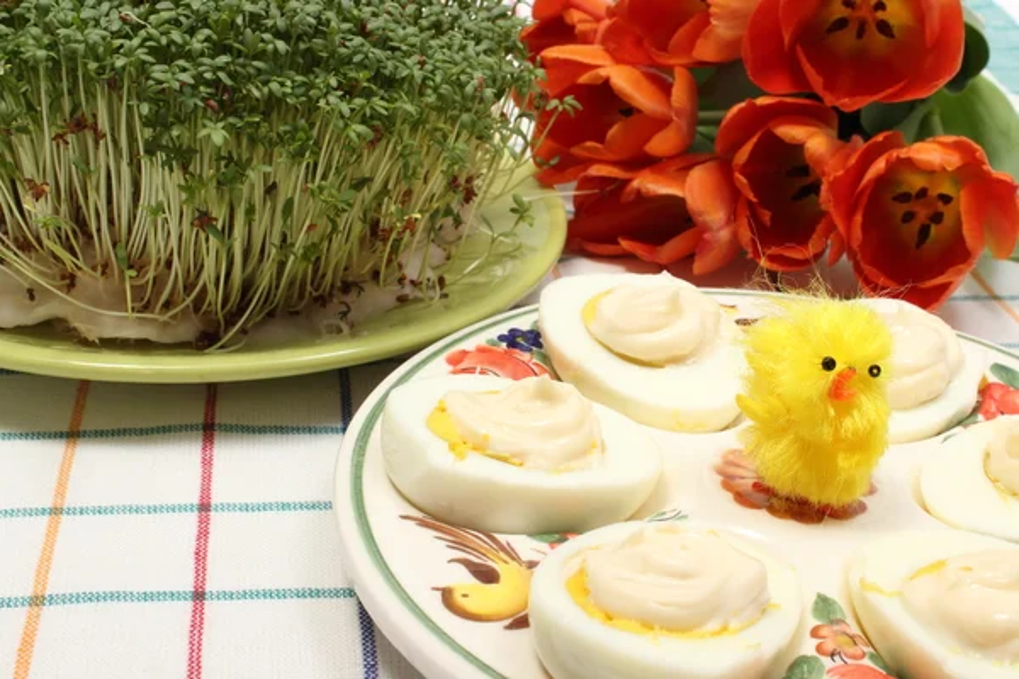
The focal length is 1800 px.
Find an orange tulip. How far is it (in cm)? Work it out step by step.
Pixel: (658, 213)
Edges: (574, 209), (731, 216)
Size in the image = sqrt((731 - 574)**2 + (216 - 209)**2) = 157 px
Real size ~ 4.5 cm
Distance = focal length * real size / size in the image = 1800 * 4.5 / 157 = 51.6 cm
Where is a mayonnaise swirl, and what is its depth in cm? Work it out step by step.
Pixel: (678, 581)
Edges: (586, 569), (768, 591)
Size in the image = sqrt((768 - 586)**2 + (591 - 569)**2) = 183 px
Real size ~ 3.3 cm
Distance = focal length * real size / size in the image = 1800 * 3.3 / 183 = 32.5 cm
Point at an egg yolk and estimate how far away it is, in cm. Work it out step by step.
Pixel: (636, 625)
Edges: (568, 593), (753, 625)
Size in the image = sqrt((753 - 568)**2 + (625 - 593)**2) = 188 px
Real size ~ 3.4 cm
Distance = focal length * real size / size in the image = 1800 * 3.4 / 188 = 32.6 cm
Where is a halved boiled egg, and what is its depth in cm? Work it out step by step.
Pixel: (513, 454)
Edges: (381, 433), (656, 477)
Size in the image = sqrt((656 - 381)**2 + (477 - 433)**2) = 278 px
Real size ~ 5.6 cm
Distance = focal length * real size / size in the image = 1800 * 5.6 / 278 = 36.3 cm
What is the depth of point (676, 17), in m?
0.507
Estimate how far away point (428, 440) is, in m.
0.361
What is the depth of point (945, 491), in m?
0.376
